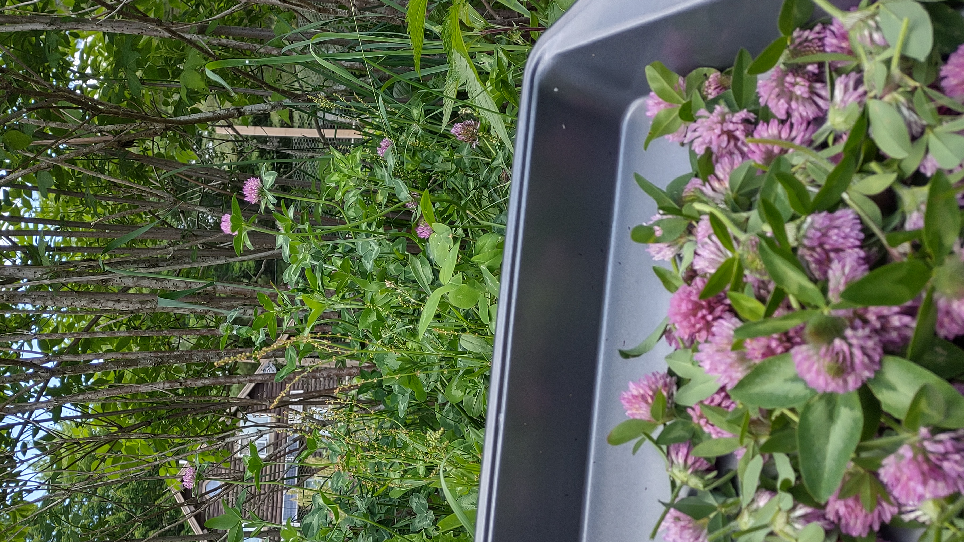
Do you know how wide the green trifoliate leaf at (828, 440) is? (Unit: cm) approximately 1.9 cm
